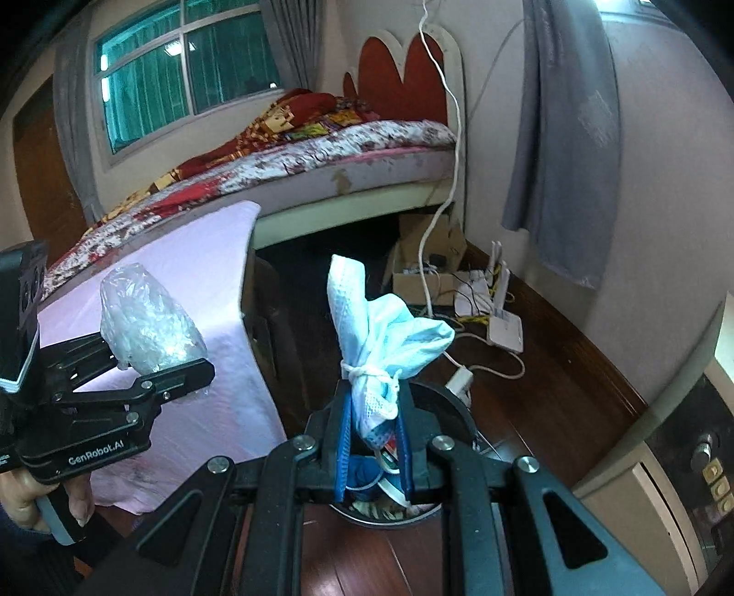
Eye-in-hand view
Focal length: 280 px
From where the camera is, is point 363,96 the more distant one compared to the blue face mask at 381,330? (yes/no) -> yes
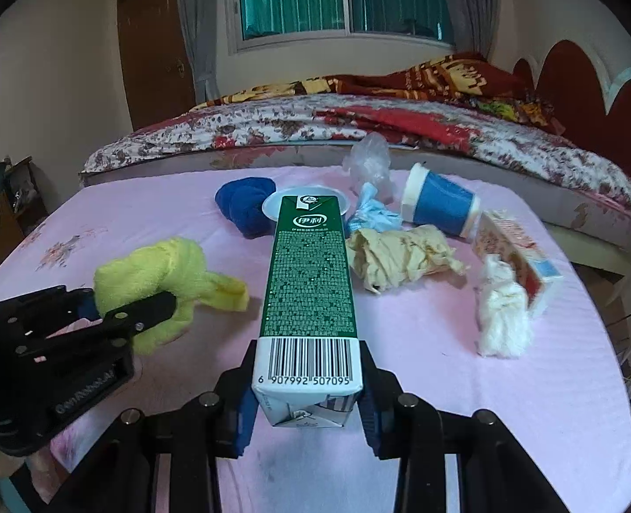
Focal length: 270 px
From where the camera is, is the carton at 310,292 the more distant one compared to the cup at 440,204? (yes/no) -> no
